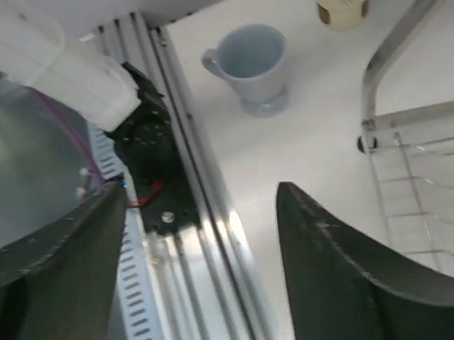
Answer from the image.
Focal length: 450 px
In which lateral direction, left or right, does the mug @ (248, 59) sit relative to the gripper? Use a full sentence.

Relative to my fingers, the mug @ (248, 59) is on my right.

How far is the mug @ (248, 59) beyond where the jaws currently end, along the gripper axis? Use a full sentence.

Along where the gripper points, the separation between its tips and the mug @ (248, 59) is 35.8 centimetres.

